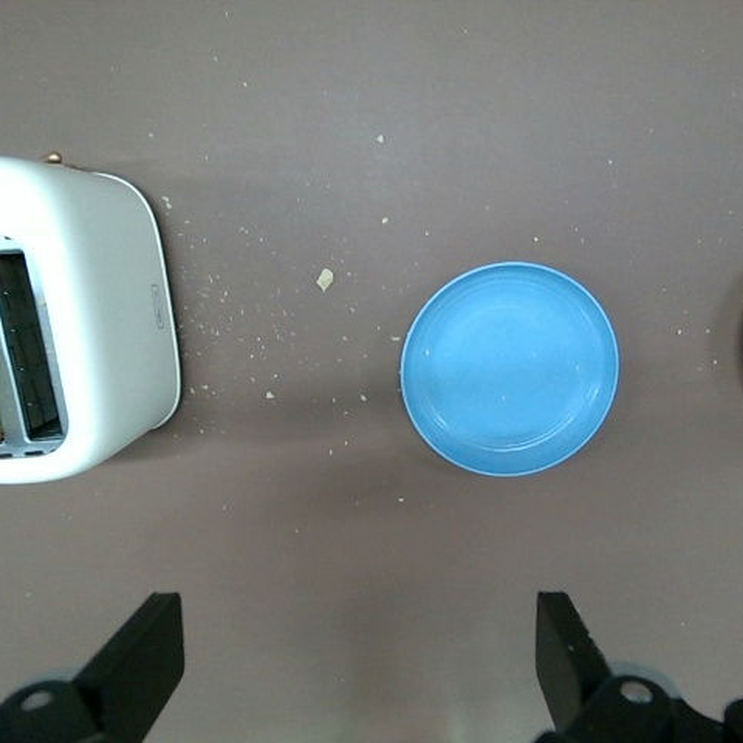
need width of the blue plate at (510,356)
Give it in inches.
Something like 7.8 in.
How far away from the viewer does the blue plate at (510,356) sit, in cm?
Somewhere near 56.1 cm.
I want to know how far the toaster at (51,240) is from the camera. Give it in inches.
Maybe 15.2 in.
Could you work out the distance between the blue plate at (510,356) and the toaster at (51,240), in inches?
roughly 14.9 in
